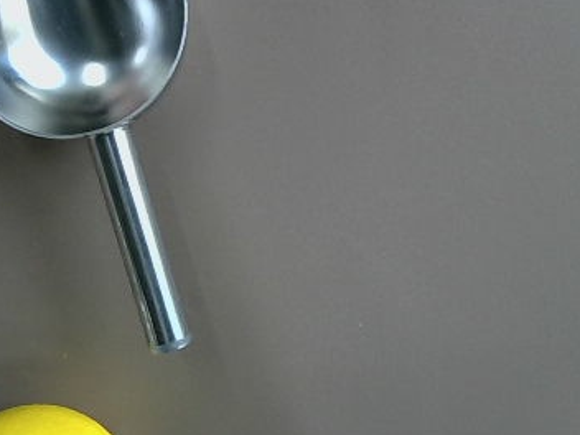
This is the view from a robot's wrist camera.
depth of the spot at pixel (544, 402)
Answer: 388 mm
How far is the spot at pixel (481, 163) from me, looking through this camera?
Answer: 352 mm
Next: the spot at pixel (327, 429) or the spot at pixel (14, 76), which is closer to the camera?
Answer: The spot at pixel (14, 76)
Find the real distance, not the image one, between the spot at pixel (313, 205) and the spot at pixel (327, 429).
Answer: 119 mm
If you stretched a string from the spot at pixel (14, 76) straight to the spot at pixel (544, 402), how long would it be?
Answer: 294 mm
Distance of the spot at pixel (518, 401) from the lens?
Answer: 388 mm
